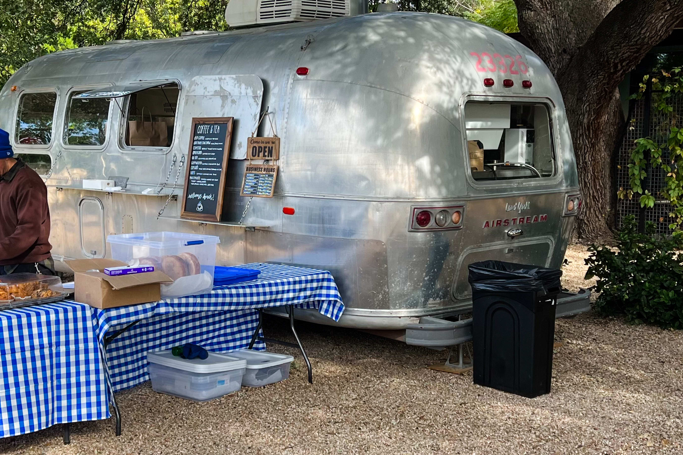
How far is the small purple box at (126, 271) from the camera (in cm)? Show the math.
Edge pixels: (103, 272), (154, 268)
True span ≈ 28.3 cm
Span in the image = √((154 − 103)² + (272 − 268)²) = 51 px
Focal length ≈ 920 px
Depth = focal length × true span ÷ span in the image = 920 × 28.3 ÷ 51 = 510.5 cm
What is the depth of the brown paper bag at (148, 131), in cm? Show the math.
Edge pixels: (128, 133), (169, 133)
True span ≈ 34.1 cm
Span in the image = 169 − 128 = 41 px
Depth = focal length × true span ÷ span in the image = 920 × 34.1 ÷ 41 = 765.2 cm
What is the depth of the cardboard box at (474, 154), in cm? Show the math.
Edge pixels: (474, 140), (478, 171)
True span ≈ 22.3 cm
Span in the image = √((478 − 474)² + (171 − 140)²) = 31 px
Depth = focal length × true span ÷ span in the image = 920 × 22.3 ÷ 31 = 661.8 cm
